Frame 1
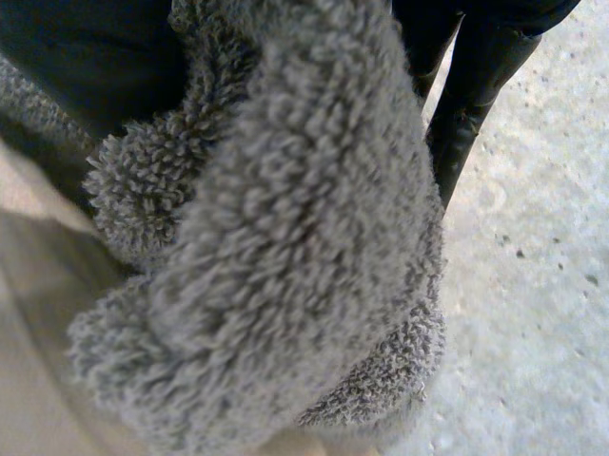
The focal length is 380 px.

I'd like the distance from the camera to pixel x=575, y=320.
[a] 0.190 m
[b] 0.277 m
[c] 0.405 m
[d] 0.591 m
[c] 0.405 m
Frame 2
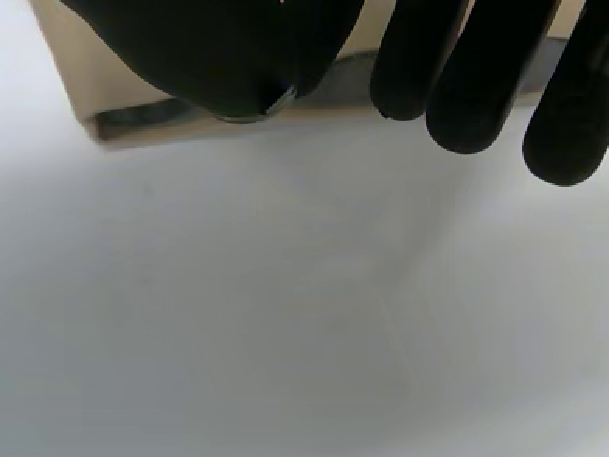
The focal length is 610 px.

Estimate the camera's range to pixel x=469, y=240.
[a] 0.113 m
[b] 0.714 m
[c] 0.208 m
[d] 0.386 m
[c] 0.208 m
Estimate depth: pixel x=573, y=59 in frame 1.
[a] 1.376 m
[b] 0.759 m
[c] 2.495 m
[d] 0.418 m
[d] 0.418 m
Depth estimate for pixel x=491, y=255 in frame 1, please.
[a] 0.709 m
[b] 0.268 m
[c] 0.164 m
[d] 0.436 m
[d] 0.436 m
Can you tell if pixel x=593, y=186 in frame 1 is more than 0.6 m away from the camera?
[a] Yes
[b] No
[b] No
